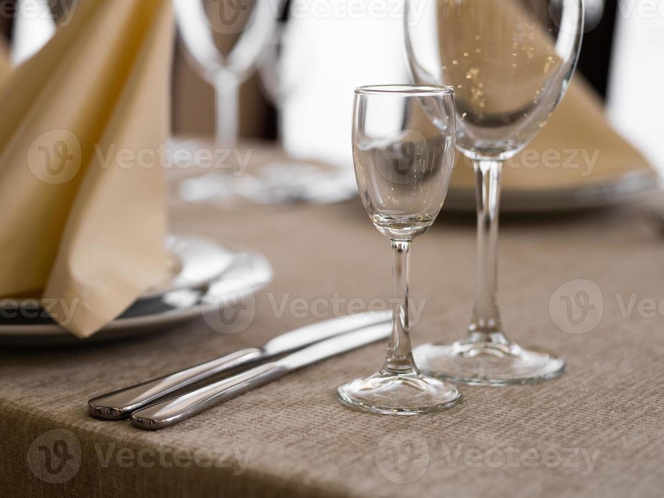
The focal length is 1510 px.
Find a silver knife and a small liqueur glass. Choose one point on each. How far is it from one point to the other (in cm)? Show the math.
Silver knife: at (222, 364), depth ≈ 66.6 cm
Small liqueur glass: at (403, 214), depth ≈ 63.2 cm
Difference in the image plane ≈ 10.1 cm
Depth difference = 66.6 - 63.2 = 3.4 cm
Distance = √(difference in the image plane² + depth difference²) = √(10.1² + 3.4²) = 10.7 cm
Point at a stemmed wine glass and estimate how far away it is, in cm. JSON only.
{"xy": [495, 109], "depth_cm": 68.3}
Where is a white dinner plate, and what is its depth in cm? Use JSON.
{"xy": [36, 327], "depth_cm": 68.9}
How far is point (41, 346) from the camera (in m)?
0.714
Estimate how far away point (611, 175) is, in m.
1.003
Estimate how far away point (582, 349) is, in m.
0.716
